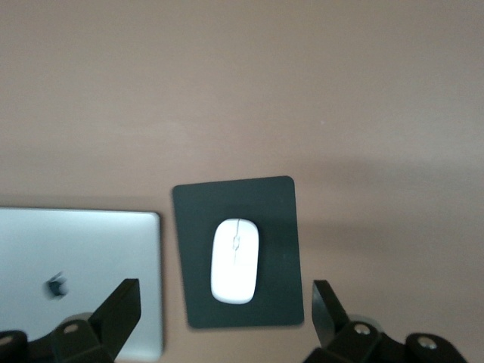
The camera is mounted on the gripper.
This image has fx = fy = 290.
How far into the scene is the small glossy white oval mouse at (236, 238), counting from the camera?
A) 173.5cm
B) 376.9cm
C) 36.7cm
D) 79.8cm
C
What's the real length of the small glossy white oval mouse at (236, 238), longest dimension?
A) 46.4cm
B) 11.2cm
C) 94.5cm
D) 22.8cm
B
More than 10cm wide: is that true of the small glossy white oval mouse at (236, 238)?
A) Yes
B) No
B
